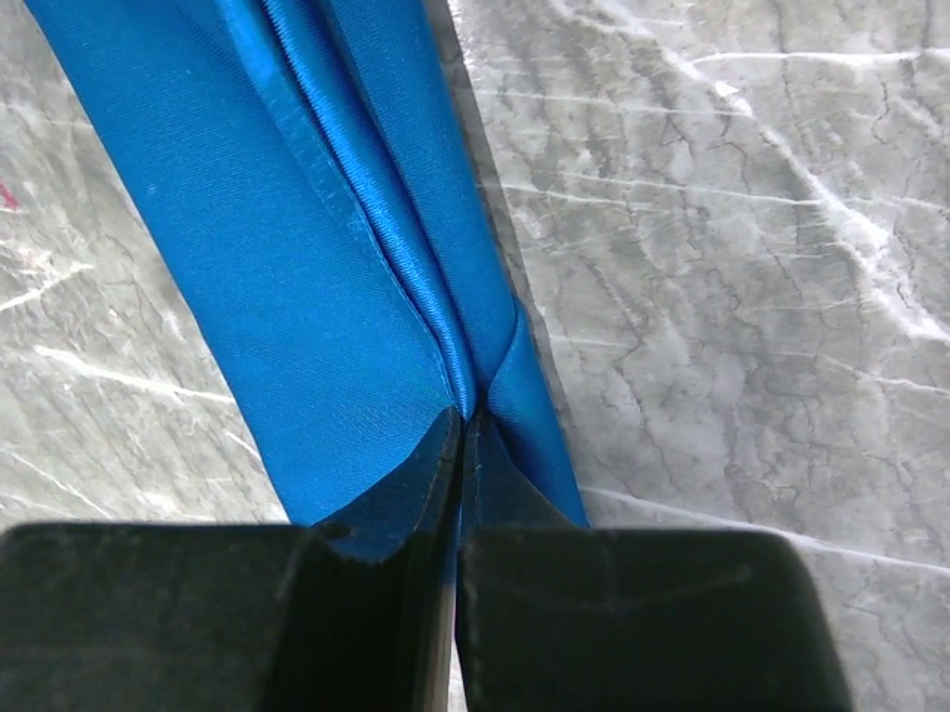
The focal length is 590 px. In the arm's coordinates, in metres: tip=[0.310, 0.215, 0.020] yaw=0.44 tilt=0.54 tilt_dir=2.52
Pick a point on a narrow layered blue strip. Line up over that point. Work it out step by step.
Narrow layered blue strip: at (282, 137)
Where the gripper would land: (474, 411)
Error right in the picture: about -0.045 m
Error up in the picture: about 0.069 m
Picture right, in the arm's axes = (cos(yaw), sin(yaw)) = (cos(0.44), sin(0.44)) = (0.905, 0.426)
Picture up, in the arm's axes = (-sin(yaw), cos(yaw)) = (-0.426, 0.905)
Move = error right * picture right + error up * picture up = -0.045 * (0.905, 0.426) + 0.069 * (-0.426, 0.905) = (-0.070, 0.043) m
Goal = tip + move = (0.310, 0.215) + (-0.070, 0.043) = (0.240, 0.258) m
Distance to move = sqrt((-0.070)^2 + 0.043^2) = 0.082 m
Lined up before the move (within 0.02 m)? 0.082 >= 0.02, so no
